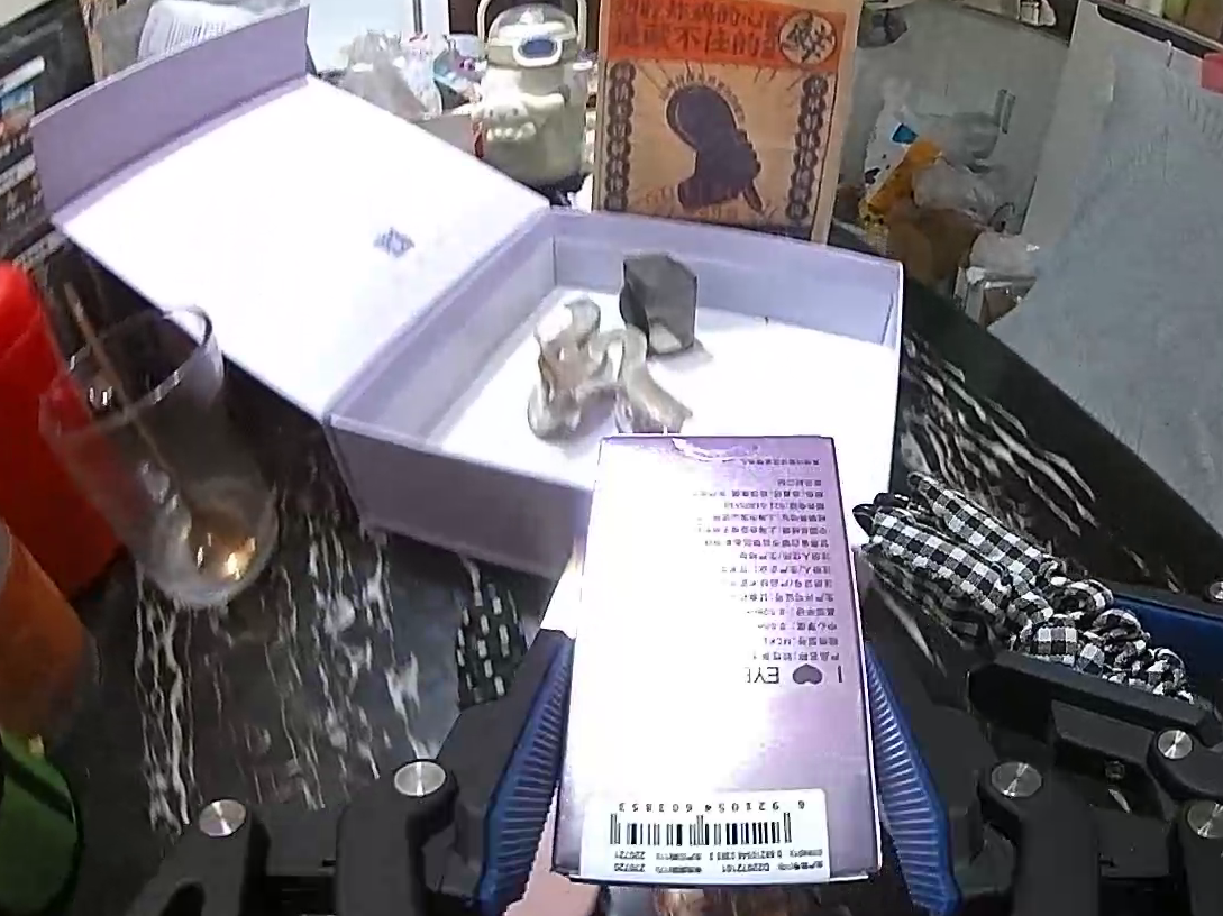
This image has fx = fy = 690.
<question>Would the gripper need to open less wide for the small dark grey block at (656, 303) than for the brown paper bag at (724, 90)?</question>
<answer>yes</answer>
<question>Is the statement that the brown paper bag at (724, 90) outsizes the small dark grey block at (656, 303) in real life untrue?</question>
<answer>no</answer>
